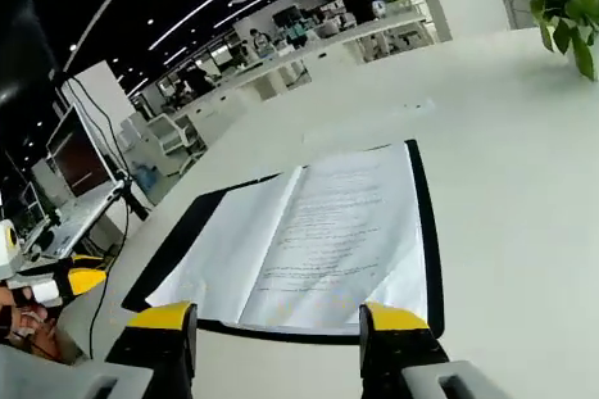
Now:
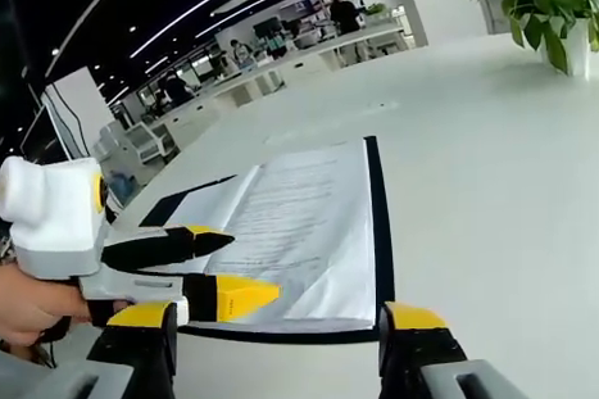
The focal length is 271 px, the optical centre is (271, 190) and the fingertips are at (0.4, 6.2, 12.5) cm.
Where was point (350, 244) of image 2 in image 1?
[404, 251]
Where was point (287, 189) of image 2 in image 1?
[335, 193]
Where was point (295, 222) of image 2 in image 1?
[348, 228]
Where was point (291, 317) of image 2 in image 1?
[354, 321]
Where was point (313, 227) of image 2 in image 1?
[366, 234]
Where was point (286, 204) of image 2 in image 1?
[336, 209]
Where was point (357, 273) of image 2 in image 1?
[412, 281]
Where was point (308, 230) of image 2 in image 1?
[362, 236]
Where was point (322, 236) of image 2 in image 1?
[376, 243]
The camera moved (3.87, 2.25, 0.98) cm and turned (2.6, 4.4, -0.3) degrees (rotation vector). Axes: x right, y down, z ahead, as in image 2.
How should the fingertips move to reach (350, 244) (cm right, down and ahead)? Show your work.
In image 1: (404, 251)
Lens distortion: too large to triangulate
Estimated depth ≈ 22.4 cm
Right of the camera ≈ 6.8 cm
Down from the camera ≈ 4.7 cm
Offset = (right, down, depth) − fingertips = (6.8, 4.7, 22.4) − (0.4, 6.2, 12.5) = (6.4, -1.5, 9.9) cm
Would the fingertips close on that exact spot? no
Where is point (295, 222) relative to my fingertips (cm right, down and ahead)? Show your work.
In image 1: (348, 228)
Lens distortion: too large to triangulate
Estimated depth ≈ 29.4 cm
Right of the camera = (x − centre x) × depth ÷ focal length = (295 − 271) × 29.4 ÷ 271 = 2.6 cm
Down from the camera = (y − centre y) × depth ÷ focal length = (222 − 190) × 29.4 ÷ 271 = 3.5 cm
Offset = (right, down, depth) − fingertips = (2.6, 3.5, 29.4) − (0.4, 6.2, 12.5) = (2.2, -2.7, 16.9) cm
Would the fingertips close on that exact spot? no
